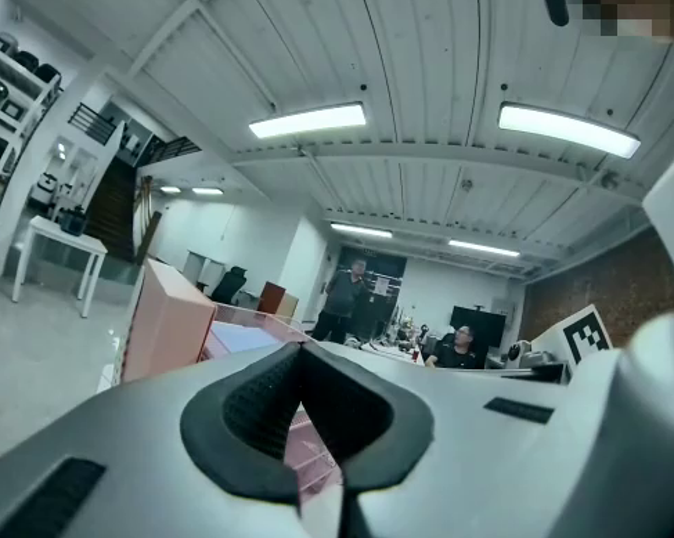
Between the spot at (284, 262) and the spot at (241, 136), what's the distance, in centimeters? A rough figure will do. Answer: 222
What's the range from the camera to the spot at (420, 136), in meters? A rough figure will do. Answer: 1.89
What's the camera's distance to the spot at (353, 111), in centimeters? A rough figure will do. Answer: 134
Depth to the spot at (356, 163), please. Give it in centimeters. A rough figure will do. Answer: 264
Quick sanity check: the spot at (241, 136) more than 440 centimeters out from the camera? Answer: no
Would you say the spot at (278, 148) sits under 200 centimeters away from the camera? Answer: no
